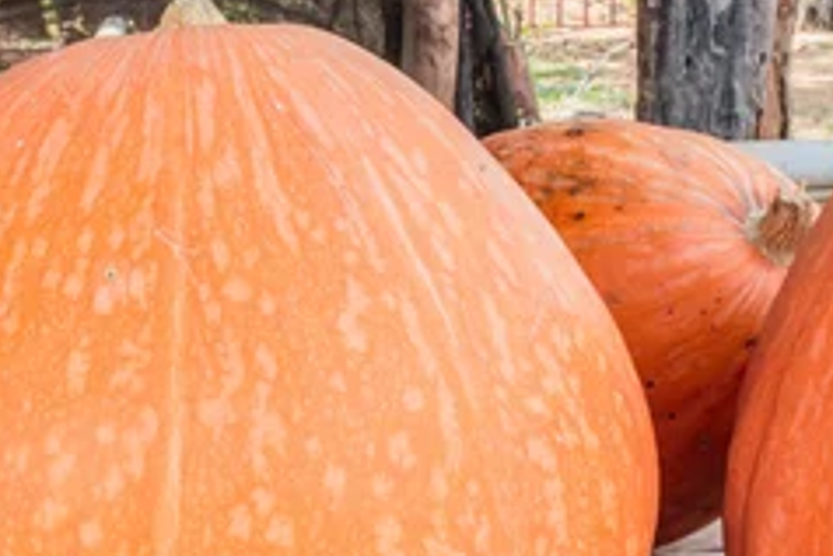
### Estimate depth: the pumpkin with dried stem seen at x=670, y=274.
The depth is 1.4 metres.

